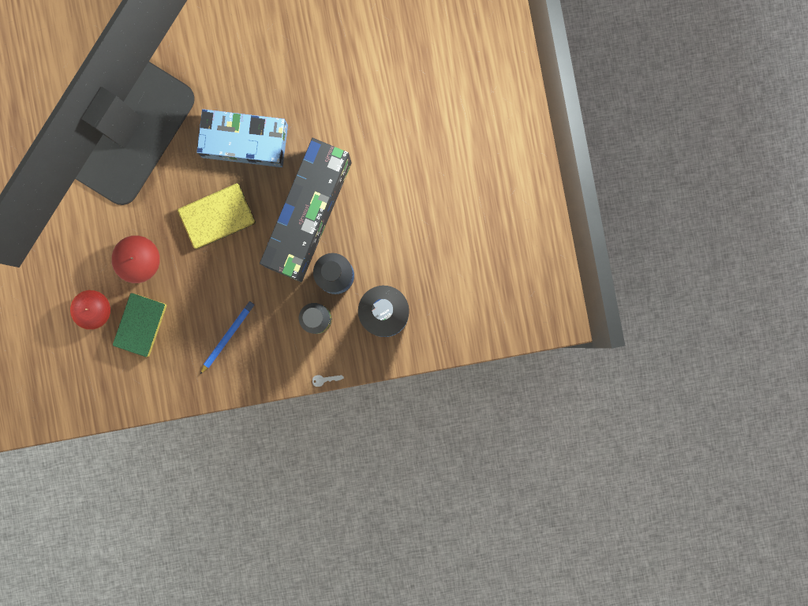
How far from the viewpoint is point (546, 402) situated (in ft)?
11.891

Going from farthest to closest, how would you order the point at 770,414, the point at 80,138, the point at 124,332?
the point at 770,414
the point at 124,332
the point at 80,138

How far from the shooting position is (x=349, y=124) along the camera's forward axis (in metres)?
2.898

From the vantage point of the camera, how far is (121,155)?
2887 millimetres

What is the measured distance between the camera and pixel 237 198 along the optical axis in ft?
9.414

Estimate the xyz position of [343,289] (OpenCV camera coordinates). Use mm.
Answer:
(-92, -21, 2783)

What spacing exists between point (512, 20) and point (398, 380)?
96.0 cm

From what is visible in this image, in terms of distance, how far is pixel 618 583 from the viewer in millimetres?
3616

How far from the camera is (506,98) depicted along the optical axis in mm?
2899

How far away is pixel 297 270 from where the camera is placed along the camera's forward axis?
2.732 meters

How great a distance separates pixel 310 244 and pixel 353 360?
0.243 metres

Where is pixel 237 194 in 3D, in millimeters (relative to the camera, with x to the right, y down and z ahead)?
(-261, -171, 2869)

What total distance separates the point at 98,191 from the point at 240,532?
3.215 feet

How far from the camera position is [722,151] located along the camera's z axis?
3.636 meters

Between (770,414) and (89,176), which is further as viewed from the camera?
(770,414)

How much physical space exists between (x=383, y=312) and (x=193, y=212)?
439 mm

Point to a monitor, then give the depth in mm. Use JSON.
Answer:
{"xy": [101, 110], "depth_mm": 2618}

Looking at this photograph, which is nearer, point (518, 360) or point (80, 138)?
point (80, 138)
